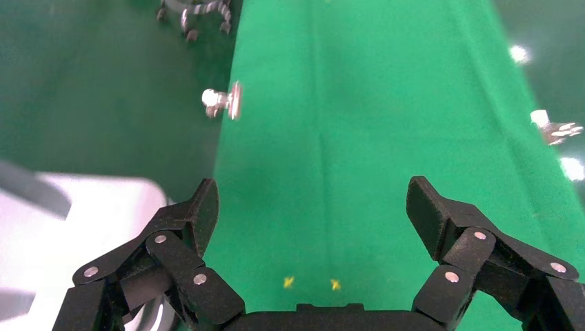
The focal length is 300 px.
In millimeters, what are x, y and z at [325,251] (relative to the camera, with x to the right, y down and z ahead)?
(44, 116, 425)

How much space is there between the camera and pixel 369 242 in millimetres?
430

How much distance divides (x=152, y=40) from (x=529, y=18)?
1291 millimetres

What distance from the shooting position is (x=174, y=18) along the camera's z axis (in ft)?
4.328

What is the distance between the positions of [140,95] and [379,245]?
1.058 metres

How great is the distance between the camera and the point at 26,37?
50.14 inches

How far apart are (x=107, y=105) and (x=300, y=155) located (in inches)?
37.45

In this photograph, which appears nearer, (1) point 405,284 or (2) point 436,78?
(1) point 405,284

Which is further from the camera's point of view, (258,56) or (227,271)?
(258,56)

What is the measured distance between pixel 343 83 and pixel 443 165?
228mm

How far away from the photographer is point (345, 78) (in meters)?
0.567

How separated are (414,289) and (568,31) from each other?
65.7 centimetres

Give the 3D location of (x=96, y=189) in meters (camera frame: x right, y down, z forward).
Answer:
(-0.519, 0.054, 0.785)

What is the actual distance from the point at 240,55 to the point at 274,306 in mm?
461

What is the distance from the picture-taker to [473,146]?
50.4 centimetres

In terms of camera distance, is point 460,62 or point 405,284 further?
point 460,62

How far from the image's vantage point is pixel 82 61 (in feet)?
3.999

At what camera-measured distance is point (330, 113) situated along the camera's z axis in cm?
53.0

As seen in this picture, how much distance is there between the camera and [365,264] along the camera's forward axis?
416 millimetres

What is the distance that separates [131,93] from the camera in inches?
44.56

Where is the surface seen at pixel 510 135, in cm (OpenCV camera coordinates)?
(37.3, -5.7, 51.4)
